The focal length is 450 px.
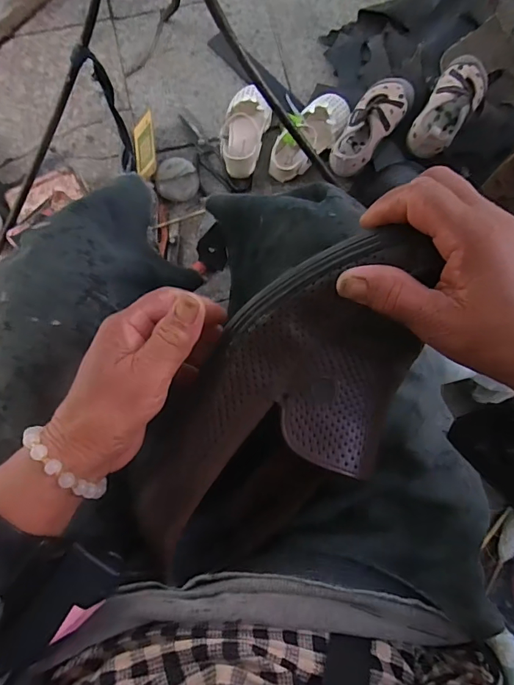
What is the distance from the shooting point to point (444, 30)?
798mm

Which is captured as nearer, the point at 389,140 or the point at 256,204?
the point at 256,204

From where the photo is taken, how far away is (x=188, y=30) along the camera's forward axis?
0.838 meters

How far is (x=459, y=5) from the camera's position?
0.796 m

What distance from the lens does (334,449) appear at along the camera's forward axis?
0.877ft

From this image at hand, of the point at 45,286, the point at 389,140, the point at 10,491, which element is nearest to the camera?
the point at 10,491

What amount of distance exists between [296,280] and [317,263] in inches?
0.59

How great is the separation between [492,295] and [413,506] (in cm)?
17.1

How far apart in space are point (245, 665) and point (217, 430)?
0.404 ft

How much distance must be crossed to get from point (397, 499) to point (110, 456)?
19.4cm

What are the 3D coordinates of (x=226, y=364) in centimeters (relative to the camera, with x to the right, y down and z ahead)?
(-1.8, 1.3, 27.0)

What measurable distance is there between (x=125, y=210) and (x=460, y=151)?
616 millimetres

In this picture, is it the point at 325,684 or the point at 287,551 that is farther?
the point at 287,551

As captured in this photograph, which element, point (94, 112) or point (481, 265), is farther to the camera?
point (94, 112)

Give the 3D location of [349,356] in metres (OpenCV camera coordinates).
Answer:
(0.056, 0.008, 0.275)

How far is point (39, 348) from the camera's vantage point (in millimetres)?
316

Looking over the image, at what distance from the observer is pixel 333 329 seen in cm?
26.4

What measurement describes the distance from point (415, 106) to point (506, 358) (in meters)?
0.694

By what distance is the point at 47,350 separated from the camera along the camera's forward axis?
0.321 m

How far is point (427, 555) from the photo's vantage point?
1.023 feet

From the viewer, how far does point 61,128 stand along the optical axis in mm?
822

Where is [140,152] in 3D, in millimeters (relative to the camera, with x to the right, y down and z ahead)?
(-205, -336, 800)

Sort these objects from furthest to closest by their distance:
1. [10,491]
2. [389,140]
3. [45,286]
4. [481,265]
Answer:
[389,140] → [45,286] → [10,491] → [481,265]
